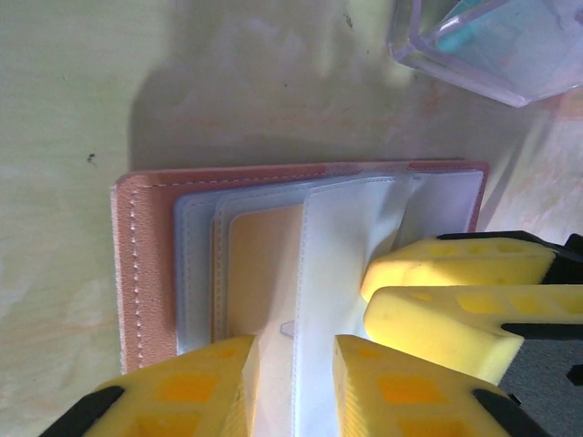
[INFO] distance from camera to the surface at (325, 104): 0.106 m
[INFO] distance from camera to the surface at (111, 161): 0.076 m
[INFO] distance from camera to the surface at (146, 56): 0.074 m
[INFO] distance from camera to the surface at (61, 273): 0.076 m
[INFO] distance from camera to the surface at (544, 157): 0.219 m
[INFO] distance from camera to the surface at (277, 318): 0.108 m
